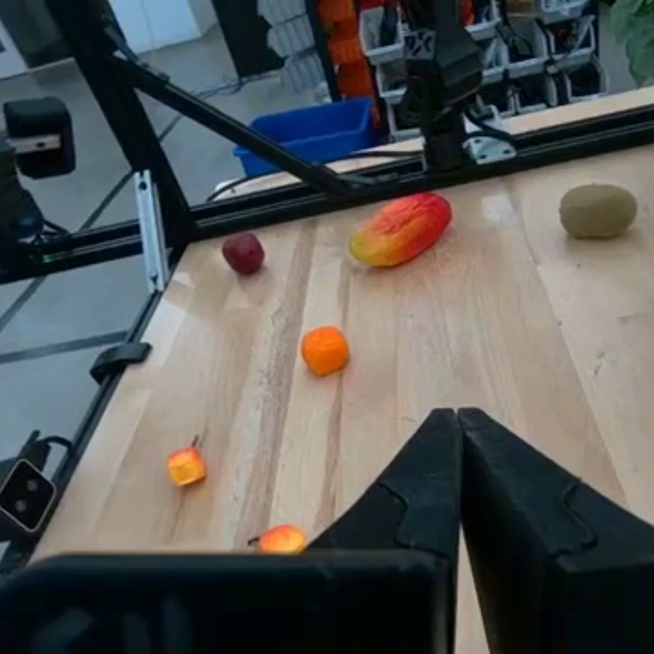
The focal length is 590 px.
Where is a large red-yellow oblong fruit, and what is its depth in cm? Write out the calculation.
Location: (403, 230)
Edges: (359, 260), (445, 199)
Size in the image = √((445 − 359)² + (260 − 199)²) = 105 px
Actual size ≈ 11.5 cm
Distance = focal length × actual size / size in the image = 590 × 11.5 / 105 = 64.6 cm
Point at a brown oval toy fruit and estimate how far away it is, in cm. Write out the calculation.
Location: (598, 206)
Edges: (560, 211), (636, 211)
Size in the image = 636 − 560 = 76 px
Actual size ≈ 7.1 cm
Distance = focal length × actual size / size in the image = 590 × 7.1 / 76 = 55.1 cm
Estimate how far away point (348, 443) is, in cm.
44.4
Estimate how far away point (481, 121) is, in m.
0.753
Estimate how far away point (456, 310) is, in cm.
54.3
